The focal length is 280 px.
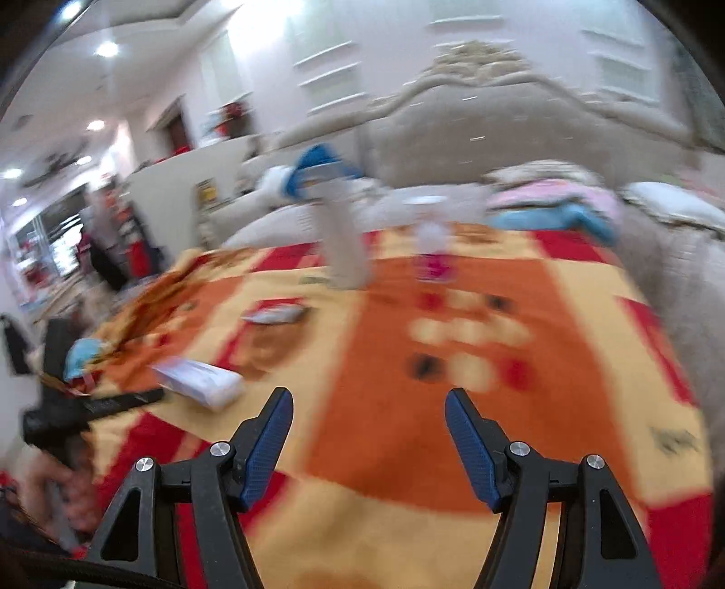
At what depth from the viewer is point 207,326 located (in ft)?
1.317

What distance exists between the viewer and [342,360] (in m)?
0.273

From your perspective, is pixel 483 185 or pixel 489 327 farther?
pixel 483 185

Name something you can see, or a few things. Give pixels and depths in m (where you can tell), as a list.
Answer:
- box [199,383]: 0.245 m
- blue mask [83,354]
- wrapper [273,313]: 0.379 m

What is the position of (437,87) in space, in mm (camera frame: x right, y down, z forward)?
(398, -1273, 1077)

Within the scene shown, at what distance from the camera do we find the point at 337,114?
4.721 feet

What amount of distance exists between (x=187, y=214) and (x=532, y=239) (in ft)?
6.053

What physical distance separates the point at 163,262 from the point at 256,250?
1141mm

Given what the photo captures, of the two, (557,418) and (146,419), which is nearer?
(557,418)

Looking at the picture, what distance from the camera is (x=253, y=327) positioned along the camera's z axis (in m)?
0.365

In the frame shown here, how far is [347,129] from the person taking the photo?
1458 millimetres

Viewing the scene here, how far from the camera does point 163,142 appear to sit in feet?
7.317

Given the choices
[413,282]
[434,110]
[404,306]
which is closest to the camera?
[404,306]

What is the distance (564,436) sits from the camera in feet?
0.480

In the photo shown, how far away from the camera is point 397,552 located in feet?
0.405

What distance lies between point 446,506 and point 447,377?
0.109 meters

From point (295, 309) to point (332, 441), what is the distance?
215mm

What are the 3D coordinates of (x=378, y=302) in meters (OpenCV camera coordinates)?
(0.017, -0.023, 0.340)
